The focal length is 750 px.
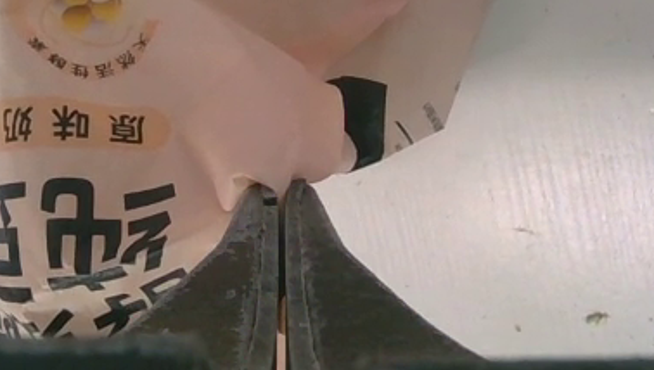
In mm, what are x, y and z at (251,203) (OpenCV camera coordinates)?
(-13, 3, 130)

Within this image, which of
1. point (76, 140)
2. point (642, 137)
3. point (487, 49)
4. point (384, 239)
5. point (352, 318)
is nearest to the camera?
point (352, 318)

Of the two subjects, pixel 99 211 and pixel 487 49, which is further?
pixel 487 49

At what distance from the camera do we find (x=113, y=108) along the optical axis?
13.7cm

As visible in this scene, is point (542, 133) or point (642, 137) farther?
point (542, 133)

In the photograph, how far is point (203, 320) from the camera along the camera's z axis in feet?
0.273

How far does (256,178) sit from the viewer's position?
140 millimetres

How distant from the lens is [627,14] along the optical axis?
0.691 ft

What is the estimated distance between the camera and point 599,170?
0.785 ft

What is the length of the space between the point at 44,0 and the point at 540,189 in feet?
0.584

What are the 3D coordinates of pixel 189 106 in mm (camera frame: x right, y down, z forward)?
(-26, -15, 138)

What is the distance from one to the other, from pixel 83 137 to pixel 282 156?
0.122 feet

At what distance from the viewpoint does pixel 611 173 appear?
0.777 ft

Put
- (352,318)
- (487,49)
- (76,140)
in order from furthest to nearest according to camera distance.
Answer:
(487,49), (76,140), (352,318)

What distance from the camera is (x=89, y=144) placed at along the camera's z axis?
0.450 feet

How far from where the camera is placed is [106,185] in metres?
0.138

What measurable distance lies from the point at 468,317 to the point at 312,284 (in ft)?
0.735

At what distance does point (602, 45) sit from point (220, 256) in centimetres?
15.9

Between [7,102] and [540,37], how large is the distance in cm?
16.1

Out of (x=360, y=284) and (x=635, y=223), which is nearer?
(x=360, y=284)

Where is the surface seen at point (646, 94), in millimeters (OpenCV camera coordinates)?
(92, -27, 218)

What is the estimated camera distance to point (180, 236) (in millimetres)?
142
